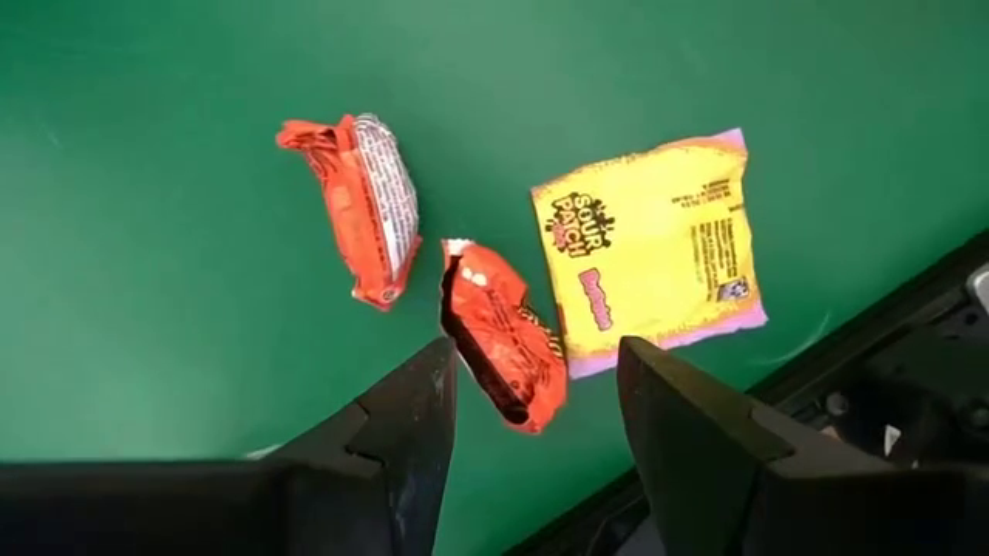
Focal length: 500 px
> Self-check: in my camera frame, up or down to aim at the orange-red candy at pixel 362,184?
up
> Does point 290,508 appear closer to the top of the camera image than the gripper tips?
no
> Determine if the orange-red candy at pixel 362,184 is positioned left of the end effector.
yes
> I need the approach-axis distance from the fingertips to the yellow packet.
79 millimetres
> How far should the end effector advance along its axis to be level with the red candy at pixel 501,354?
58 millimetres
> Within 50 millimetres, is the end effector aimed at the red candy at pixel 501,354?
yes
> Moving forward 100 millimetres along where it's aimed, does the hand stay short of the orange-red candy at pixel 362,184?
no
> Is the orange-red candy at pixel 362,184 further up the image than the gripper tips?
yes
